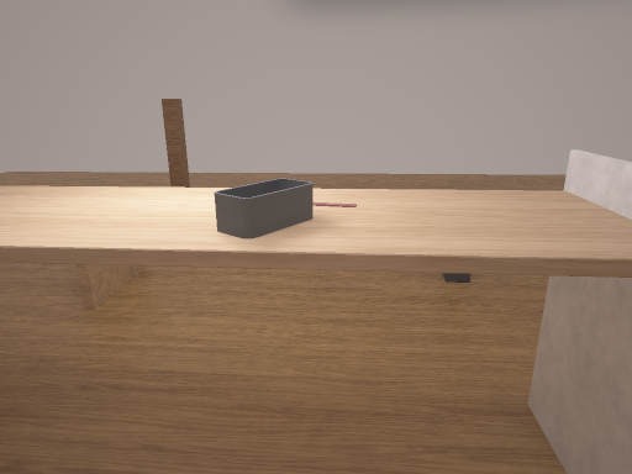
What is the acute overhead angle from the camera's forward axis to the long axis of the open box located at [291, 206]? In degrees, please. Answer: 39
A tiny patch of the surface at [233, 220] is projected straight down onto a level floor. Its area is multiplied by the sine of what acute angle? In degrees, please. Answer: 0
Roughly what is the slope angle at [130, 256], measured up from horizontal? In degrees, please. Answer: 89
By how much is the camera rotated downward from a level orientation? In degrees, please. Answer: 18
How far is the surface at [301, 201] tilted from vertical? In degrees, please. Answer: 0
